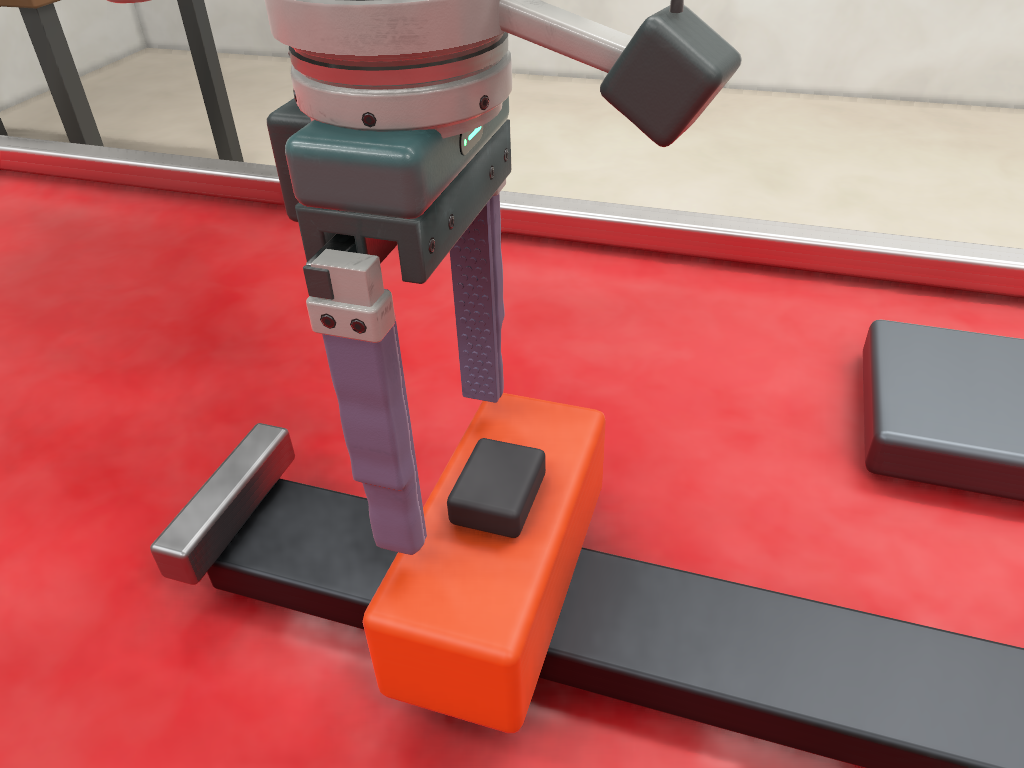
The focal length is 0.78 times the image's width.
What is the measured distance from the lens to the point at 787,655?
328 millimetres

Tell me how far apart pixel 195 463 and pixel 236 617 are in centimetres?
11.9

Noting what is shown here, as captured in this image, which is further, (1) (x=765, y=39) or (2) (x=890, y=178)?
(1) (x=765, y=39)

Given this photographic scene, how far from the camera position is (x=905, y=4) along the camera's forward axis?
121.90 inches

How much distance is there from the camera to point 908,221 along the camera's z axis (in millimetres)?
2470

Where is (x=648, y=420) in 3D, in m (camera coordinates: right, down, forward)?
(0.082, 0.022, 0.481)

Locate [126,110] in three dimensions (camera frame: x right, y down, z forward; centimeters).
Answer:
(-167.7, -119.0, 350.3)

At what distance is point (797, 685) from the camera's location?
31.8 cm

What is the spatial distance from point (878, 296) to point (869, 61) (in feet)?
10.40

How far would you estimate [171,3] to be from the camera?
4.08 m

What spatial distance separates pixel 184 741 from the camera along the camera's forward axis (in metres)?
0.33

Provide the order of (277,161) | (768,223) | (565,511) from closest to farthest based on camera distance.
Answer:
(277,161) < (565,511) < (768,223)

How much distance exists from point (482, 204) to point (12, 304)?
0.51 meters

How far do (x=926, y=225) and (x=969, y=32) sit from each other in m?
1.18

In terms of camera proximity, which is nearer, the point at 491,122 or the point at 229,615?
the point at 491,122

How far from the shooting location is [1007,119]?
10.173ft

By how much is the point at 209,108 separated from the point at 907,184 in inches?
93.72

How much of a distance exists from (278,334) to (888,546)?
0.41 m

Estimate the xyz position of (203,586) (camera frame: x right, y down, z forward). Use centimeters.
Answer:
(-15.1, 9.9, 39.4)

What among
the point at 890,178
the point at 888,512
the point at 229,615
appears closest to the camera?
the point at 229,615

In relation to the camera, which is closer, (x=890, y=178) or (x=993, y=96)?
(x=890, y=178)

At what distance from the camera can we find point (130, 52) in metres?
4.18

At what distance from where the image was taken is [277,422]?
19.31 inches
